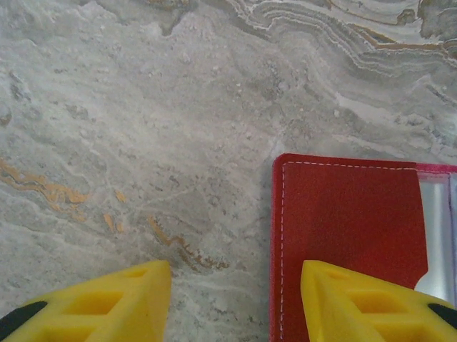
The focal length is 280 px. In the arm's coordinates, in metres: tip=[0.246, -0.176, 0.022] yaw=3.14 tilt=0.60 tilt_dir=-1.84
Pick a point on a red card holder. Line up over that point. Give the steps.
Red card holder: at (350, 214)
Where the gripper would land: (231, 271)
Offset right in the image ≈ 0.043 m
Offset up in the image ≈ 0.020 m
Image right, in the arm's axes = (cos(yaw), sin(yaw)) = (cos(3.14), sin(3.14)) = (-1.000, 0.002)
Image up, in the arm's axes = (-sin(yaw), cos(yaw)) = (-0.002, -1.000)
Move = offset right × image right + offset up × image up = 0.043 × (-1.000, 0.002) + 0.020 × (-0.002, -1.000) = (-0.043, -0.020) m
New position = tip + move = (0.246, -0.176) + (-0.043, -0.020) = (0.203, -0.196) m
Distance to move = √((-0.043)² + (-0.020)²) = 0.047 m
Lined up before moving (within 0.02 m)? 0.047 ≥ 0.02, so no
